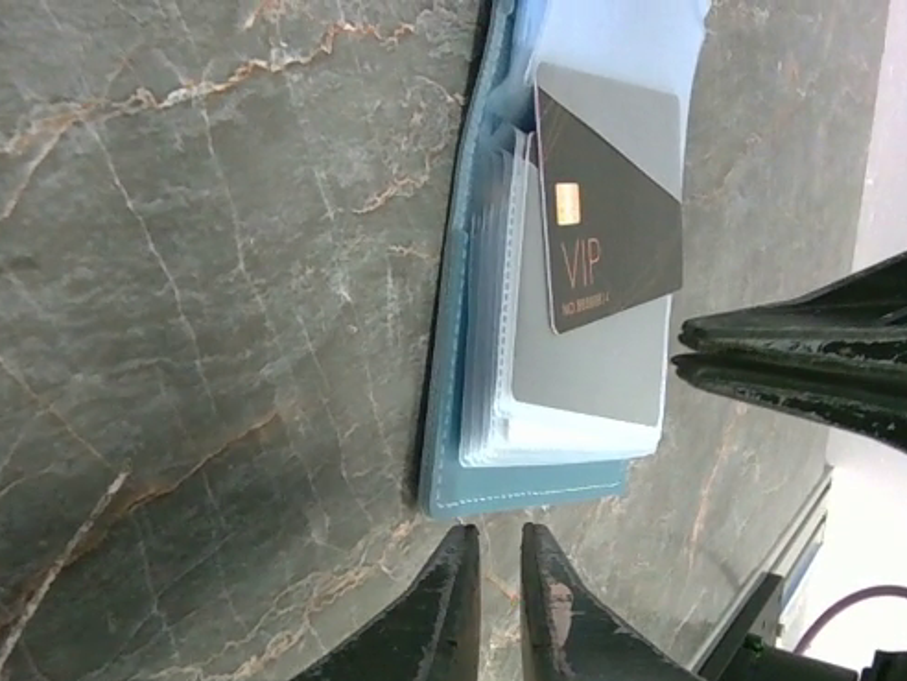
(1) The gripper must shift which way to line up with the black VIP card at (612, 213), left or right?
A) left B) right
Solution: B)
